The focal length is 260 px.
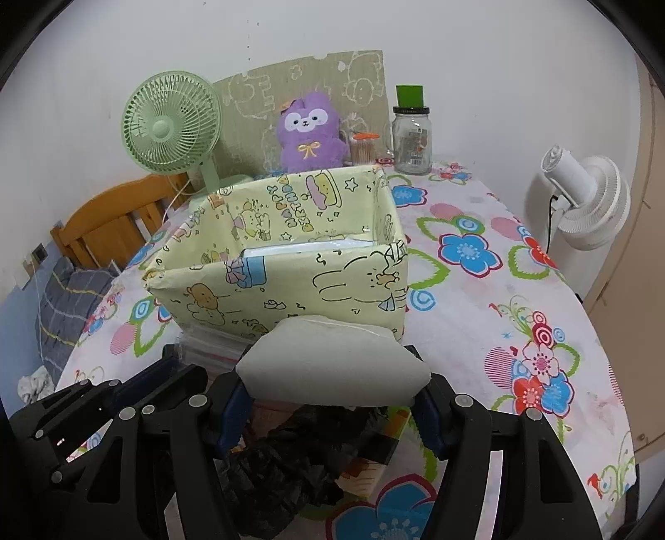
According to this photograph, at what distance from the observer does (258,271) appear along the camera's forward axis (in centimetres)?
14.8

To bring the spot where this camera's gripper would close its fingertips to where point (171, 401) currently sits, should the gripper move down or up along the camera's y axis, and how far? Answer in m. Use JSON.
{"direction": "down", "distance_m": 0.020}

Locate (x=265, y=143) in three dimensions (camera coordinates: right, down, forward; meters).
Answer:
(-0.164, -0.353, 0.560)

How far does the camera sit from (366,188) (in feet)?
0.842

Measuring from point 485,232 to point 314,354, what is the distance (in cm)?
31.1

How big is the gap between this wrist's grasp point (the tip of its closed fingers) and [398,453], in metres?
0.088

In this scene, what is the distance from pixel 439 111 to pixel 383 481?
0.686 meters

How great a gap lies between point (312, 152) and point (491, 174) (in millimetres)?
498

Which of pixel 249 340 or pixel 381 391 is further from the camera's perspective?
pixel 249 340

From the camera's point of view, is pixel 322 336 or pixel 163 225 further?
pixel 163 225

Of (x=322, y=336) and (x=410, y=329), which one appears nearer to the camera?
(x=322, y=336)

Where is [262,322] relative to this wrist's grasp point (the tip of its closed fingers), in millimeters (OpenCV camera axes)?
(-51, -8, 54)

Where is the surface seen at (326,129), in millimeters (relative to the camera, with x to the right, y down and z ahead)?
(-7, -311, 448)

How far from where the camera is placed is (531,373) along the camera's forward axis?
0.154 meters

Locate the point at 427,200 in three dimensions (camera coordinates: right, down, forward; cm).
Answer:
(15.6, -13.6, 37.7)

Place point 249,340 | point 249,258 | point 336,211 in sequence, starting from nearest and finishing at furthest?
point 249,258, point 249,340, point 336,211

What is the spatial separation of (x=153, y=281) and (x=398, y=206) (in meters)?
0.339

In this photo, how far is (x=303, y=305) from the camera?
169 millimetres

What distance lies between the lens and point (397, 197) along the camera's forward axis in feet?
1.286

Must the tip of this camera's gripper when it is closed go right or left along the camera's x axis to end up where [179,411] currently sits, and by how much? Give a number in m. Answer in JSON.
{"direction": "left", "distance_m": 0.050}

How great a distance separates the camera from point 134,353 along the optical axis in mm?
233

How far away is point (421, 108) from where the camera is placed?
1.212 feet

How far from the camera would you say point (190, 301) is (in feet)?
0.547

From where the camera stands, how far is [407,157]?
0.441 metres

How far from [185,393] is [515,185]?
850 millimetres

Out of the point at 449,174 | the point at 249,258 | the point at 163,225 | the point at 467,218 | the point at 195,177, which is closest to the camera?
the point at 249,258

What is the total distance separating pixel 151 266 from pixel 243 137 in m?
0.524
